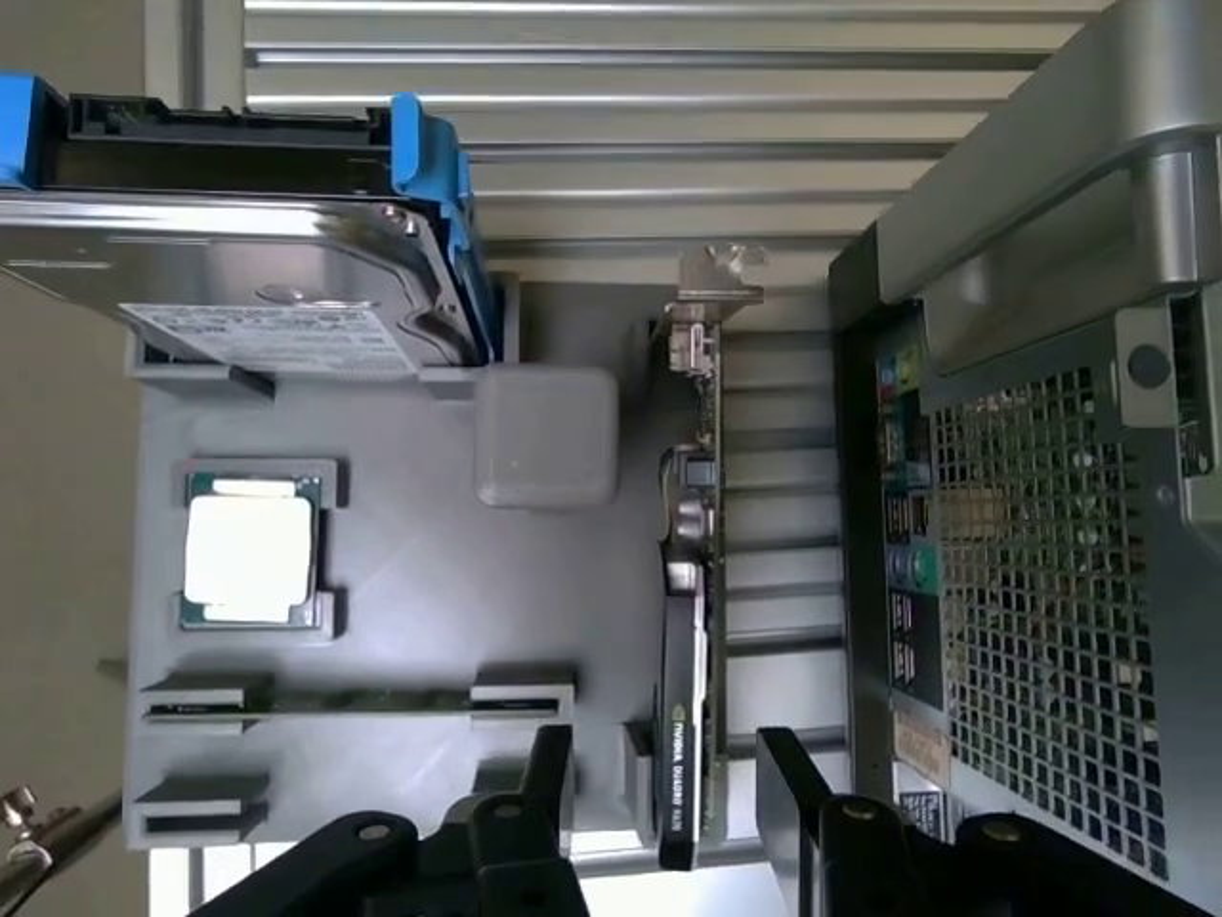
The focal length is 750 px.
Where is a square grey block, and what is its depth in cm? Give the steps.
Pixel: (545, 419)
Edges: (547, 365), (547, 507)
Size in the image = 507 - 365 = 142 px
Actual size ≈ 2.8 cm
Distance = focal length * actual size / size in the image = 750 * 2.8 / 142 = 14.8 cm
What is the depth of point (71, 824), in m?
0.45
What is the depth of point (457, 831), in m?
0.10
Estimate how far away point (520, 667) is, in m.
0.28
